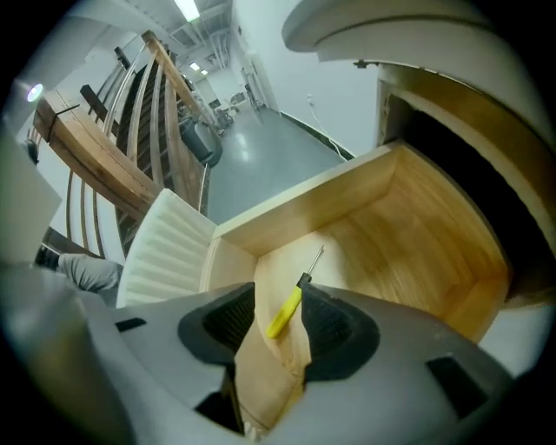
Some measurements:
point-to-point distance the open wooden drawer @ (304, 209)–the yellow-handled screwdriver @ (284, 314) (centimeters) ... 14.0
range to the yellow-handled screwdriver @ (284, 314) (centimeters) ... 15.2
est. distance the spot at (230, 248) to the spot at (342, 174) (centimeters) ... 15.5
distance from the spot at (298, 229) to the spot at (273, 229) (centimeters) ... 4.3
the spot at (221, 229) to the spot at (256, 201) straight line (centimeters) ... 91.6
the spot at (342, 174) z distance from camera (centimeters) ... 12.7
